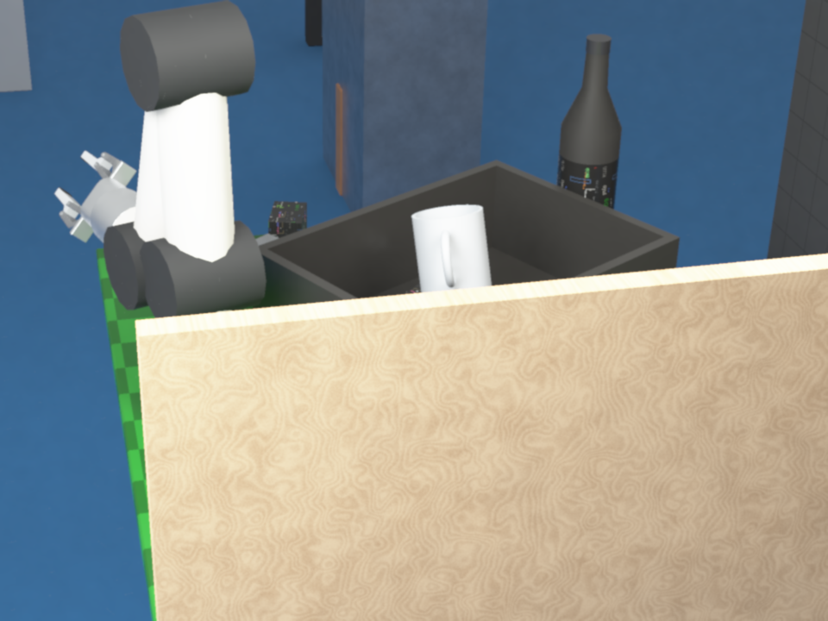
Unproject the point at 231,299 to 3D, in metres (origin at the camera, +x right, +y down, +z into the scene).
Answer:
(-0.190, -0.011, 1.594)

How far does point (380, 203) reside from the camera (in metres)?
1.858

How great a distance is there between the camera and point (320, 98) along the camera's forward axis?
468.5cm

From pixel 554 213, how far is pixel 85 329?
1742 millimetres

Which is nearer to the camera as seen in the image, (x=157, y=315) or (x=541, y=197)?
(x=157, y=315)

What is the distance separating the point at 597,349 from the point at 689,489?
15.1cm

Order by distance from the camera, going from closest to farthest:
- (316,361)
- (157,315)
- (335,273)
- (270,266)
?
1. (316,361)
2. (157,315)
3. (270,266)
4. (335,273)

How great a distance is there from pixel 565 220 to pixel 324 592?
926 millimetres

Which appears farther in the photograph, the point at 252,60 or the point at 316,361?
the point at 252,60

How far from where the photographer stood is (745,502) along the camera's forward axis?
1.129 m

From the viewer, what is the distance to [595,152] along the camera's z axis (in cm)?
189.4

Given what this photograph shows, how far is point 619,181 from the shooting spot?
13.740 feet

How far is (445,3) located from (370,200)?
52.4cm

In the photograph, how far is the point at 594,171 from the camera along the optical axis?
6.254 feet

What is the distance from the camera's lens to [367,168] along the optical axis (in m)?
3.758

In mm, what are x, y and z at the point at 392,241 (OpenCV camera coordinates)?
(-27, -85, 1883)

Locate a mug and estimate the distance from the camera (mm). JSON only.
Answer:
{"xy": [451, 248], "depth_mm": 1708}

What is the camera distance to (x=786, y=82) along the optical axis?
4.917 m
